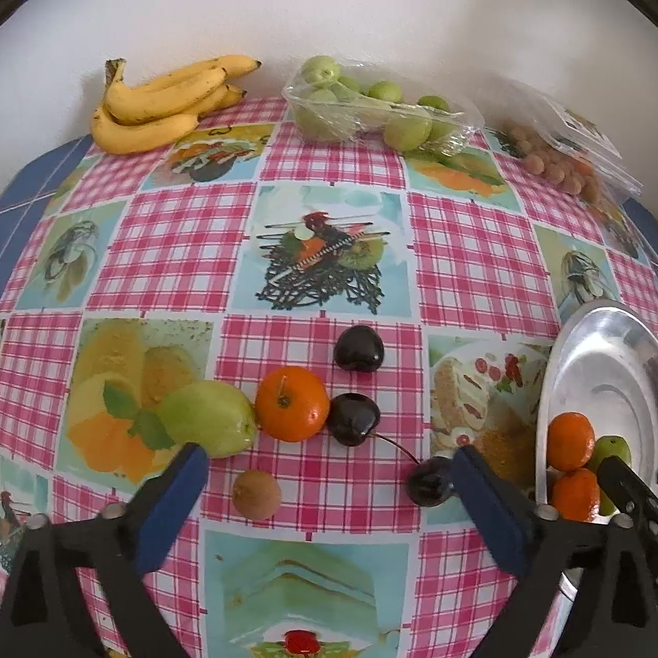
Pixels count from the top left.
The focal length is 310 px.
Prompt: Tell me if the tangerine at pixel <291, 405> would slide into a 1.8 centimetres opening without touching the sides. Reply YES or NO.
Response: NO

Prompt: Which is the more faraway one, the steel bowl or the green apple at pixel <210, 414>?
Response: the steel bowl

Prompt: What's the spatial distance between the tangerine at pixel <291, 405> and the green apple at pixel <210, 414>?
Response: 3.7 centimetres

